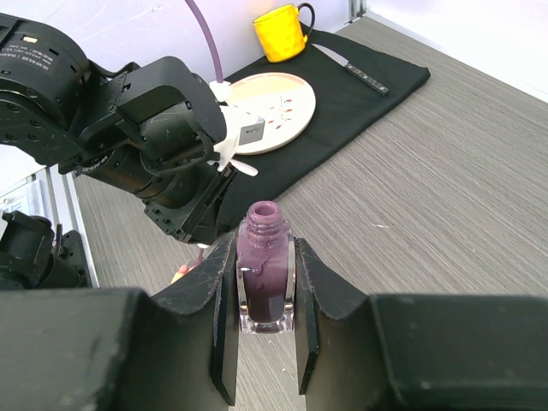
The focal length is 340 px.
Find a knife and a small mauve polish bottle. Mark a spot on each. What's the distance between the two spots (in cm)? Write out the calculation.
Knife: at (381, 89), depth ≈ 55.8 cm
Small mauve polish bottle: at (265, 244), depth ≈ 11.5 cm
Offset across the image ≈ 27.4 cm
Depth offset = 55.8 − 11.5 = 44.3 cm
Total distance = √(offset across the image² + depth offset²) = √(27.4² + 44.3²) = 52.1 cm
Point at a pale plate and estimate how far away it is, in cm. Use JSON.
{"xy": [280, 98], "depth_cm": 61.2}
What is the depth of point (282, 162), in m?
0.529
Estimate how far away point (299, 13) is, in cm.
69.2
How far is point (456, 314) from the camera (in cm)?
3.3
